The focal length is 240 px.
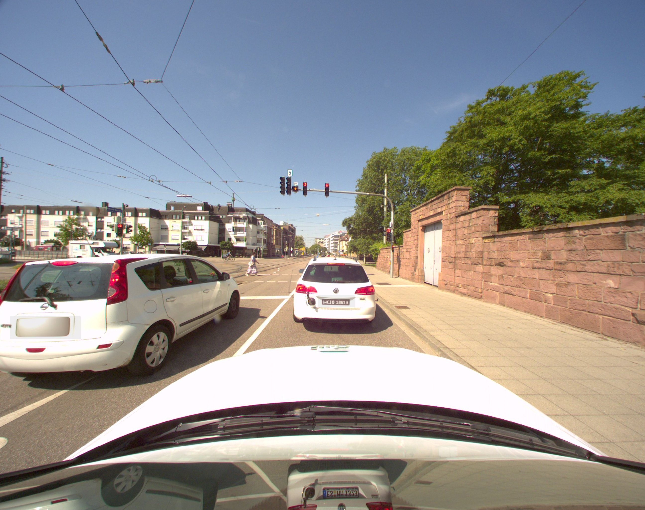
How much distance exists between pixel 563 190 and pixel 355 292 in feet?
47.2

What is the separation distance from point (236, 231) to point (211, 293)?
72294 millimetres

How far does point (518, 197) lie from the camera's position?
12.3 m

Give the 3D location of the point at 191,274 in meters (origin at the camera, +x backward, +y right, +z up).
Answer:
(-4.19, -2.36, -0.36)

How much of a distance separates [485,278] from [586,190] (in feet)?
36.4

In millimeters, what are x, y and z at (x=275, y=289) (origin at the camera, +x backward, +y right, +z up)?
(-10247, -2180, -1489)

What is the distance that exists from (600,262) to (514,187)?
11290mm

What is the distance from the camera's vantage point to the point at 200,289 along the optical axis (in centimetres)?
425

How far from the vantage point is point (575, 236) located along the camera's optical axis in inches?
180

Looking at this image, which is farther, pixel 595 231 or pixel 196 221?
pixel 196 221

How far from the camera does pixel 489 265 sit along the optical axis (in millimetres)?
7007

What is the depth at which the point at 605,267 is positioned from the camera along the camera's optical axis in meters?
4.07

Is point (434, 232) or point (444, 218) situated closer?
point (444, 218)

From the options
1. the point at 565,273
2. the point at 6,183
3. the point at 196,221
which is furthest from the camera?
the point at 196,221

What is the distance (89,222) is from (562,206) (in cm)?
8929

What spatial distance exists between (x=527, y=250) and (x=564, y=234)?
0.94m

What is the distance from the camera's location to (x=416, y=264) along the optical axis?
41.7 ft

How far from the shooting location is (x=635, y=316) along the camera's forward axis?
3.62 meters

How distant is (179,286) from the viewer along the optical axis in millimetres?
3729

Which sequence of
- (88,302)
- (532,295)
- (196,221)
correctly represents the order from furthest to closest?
1. (196,221)
2. (532,295)
3. (88,302)

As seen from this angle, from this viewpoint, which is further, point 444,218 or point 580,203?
point 580,203

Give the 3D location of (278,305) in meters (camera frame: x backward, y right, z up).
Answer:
(-7.03, -1.43, -1.49)

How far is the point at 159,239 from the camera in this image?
217 feet
